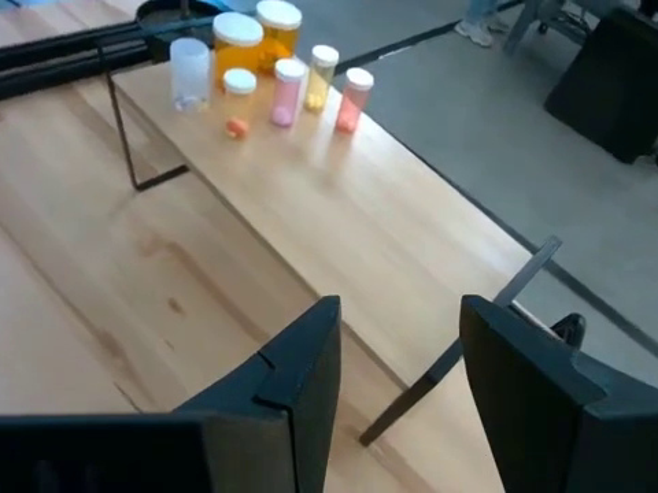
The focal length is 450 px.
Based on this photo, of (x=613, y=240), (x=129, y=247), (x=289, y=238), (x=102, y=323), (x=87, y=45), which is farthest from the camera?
(x=613, y=240)

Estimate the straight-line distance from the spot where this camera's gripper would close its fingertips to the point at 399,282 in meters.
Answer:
0.259

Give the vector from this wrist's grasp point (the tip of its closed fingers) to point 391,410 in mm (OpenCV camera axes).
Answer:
(29, 110, 238)

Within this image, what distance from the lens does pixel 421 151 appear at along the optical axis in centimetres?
203.3

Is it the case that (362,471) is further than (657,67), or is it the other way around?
(657,67)

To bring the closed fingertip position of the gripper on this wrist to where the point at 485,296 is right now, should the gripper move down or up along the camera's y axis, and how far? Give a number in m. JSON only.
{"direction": "down", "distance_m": 0.025}

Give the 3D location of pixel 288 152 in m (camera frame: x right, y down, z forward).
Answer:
(-0.037, -0.089, 0.427)

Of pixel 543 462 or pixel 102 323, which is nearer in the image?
pixel 543 462

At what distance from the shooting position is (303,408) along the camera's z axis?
68 millimetres

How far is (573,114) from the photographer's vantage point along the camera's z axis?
2.359 metres

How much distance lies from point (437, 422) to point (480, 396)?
39.6 cm

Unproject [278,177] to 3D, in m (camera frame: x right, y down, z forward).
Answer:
(-0.044, -0.062, 0.407)

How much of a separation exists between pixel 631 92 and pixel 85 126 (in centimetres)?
246.6

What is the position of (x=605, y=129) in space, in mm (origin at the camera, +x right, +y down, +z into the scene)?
(1504, -639, 2286)

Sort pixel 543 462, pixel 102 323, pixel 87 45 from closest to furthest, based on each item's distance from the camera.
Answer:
pixel 543 462, pixel 102 323, pixel 87 45

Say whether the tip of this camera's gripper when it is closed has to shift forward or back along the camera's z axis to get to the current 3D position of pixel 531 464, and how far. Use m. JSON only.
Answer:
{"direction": "back", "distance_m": 0.038}

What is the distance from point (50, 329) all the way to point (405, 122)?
193.4cm

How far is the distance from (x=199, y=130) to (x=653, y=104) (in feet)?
8.113

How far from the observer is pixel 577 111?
2342mm

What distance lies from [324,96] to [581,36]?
9.322 ft

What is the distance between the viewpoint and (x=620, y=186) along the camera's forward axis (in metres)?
2.180

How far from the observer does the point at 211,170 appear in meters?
0.395

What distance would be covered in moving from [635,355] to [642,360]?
0.030 metres

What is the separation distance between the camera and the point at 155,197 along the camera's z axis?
1.790 ft

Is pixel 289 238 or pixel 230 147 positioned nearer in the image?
pixel 289 238

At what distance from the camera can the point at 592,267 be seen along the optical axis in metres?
1.807

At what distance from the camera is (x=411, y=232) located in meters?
0.399
